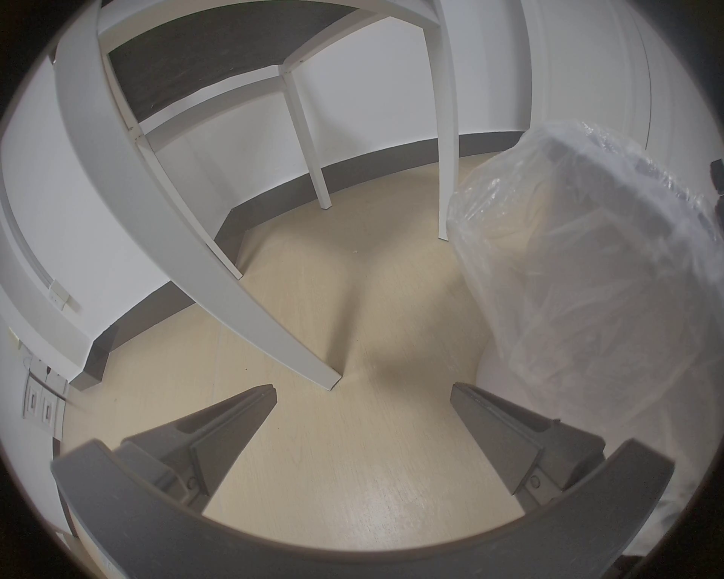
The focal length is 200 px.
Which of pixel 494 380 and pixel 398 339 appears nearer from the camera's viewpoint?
pixel 494 380

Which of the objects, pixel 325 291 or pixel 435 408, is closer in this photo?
pixel 435 408

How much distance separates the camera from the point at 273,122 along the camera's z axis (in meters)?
0.421

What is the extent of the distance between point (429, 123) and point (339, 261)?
0.623 metres

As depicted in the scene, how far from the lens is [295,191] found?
58.5 cm

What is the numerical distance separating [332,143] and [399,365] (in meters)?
0.641

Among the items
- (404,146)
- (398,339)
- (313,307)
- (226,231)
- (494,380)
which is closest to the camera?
(494,380)

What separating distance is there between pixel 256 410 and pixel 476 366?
0.241 m

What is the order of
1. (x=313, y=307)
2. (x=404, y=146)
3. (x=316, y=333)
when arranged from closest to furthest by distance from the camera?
(x=316, y=333)
(x=313, y=307)
(x=404, y=146)

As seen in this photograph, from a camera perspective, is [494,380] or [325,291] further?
[325,291]

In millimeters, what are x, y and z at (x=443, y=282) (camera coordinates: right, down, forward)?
(133, -13, 304)

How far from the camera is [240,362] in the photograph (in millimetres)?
291

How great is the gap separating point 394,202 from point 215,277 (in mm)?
501

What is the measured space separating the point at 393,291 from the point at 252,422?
0.272m

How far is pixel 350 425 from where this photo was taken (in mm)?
204

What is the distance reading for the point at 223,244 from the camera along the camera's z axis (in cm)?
45.7

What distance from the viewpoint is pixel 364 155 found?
1.878 feet

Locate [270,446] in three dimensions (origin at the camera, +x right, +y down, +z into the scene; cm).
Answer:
(-12.0, 20.6, 19.9)

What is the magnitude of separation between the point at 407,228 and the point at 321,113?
1.459 feet

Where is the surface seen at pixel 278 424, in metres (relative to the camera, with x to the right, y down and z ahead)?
(-0.112, 0.181, 0.218)

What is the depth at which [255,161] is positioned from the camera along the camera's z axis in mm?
482

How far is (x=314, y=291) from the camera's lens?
0.355m

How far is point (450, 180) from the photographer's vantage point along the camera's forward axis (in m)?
0.272
